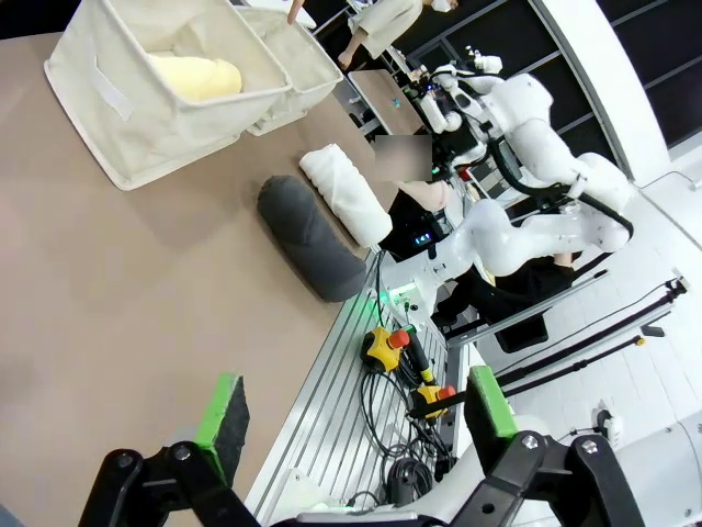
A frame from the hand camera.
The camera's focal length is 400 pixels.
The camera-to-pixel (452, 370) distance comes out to 125 cm.
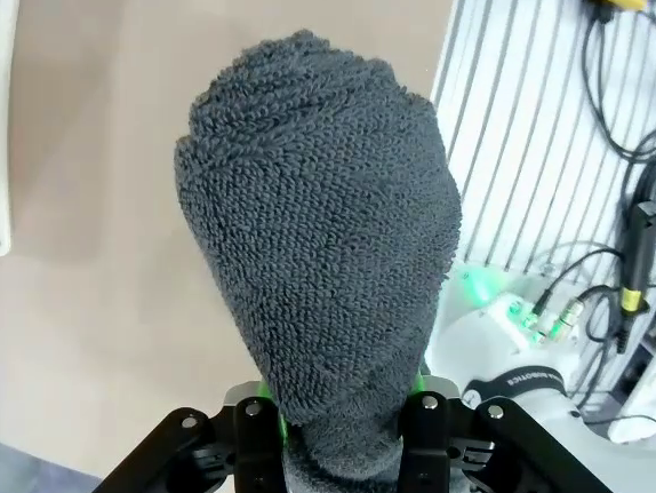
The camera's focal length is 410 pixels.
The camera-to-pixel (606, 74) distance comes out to 39 cm.
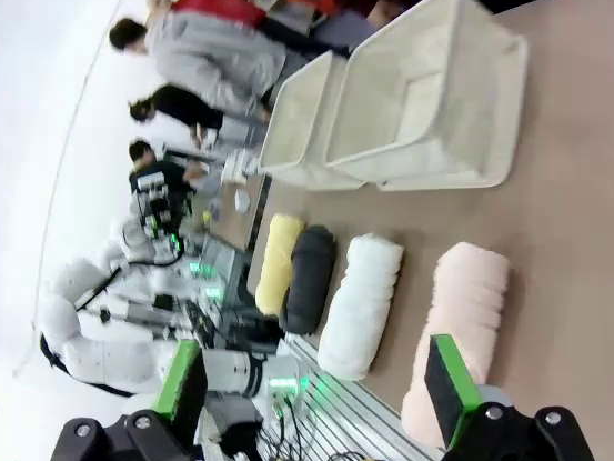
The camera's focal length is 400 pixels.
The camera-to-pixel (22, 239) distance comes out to 410 cm.
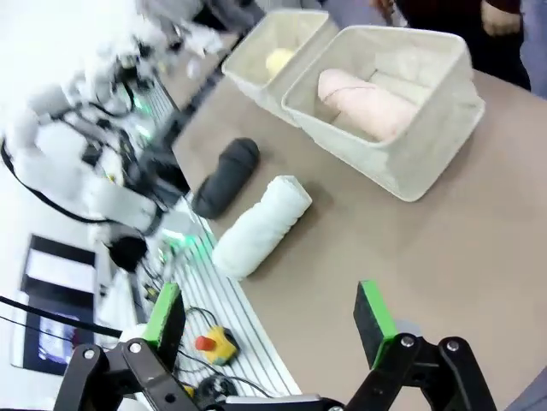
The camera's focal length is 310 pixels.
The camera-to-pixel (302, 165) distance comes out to 62 cm.
